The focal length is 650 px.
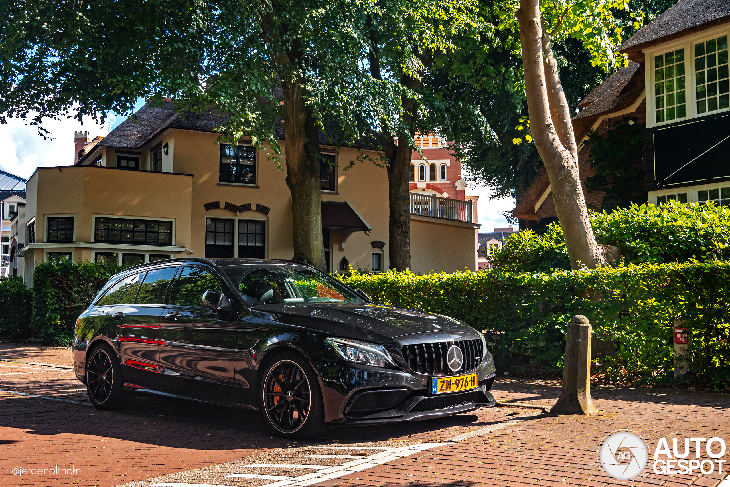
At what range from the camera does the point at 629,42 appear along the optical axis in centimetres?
1684

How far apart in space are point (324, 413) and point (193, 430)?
178cm

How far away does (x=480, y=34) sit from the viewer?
21.6 m

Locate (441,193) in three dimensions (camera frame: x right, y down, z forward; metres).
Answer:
(8.59, -5.66, 72.69)

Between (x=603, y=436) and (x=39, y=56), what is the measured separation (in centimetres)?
1809

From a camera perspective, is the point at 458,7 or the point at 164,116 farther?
the point at 164,116

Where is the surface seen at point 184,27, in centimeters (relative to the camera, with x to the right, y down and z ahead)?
(-455, -545, 1633)

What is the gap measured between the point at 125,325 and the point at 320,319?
2974 millimetres

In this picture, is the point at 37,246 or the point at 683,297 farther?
the point at 37,246

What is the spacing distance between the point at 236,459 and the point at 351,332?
1440 millimetres

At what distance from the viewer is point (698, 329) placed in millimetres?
8008

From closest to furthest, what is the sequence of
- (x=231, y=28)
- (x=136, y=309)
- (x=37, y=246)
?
(x=136, y=309)
(x=231, y=28)
(x=37, y=246)

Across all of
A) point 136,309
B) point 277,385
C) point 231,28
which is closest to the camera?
point 277,385

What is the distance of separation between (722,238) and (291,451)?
7.42m

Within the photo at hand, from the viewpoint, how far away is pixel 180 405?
8219 millimetres

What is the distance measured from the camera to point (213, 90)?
15.6 m

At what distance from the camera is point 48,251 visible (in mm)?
23875

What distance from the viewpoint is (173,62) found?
16453 mm

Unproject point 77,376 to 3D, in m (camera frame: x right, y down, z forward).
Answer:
(-3.73, 1.72, 8.41)

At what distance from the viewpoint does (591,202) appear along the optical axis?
20.8m

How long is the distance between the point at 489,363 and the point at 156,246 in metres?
20.1

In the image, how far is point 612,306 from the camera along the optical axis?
28.6ft

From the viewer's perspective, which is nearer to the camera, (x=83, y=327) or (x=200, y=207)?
(x=83, y=327)
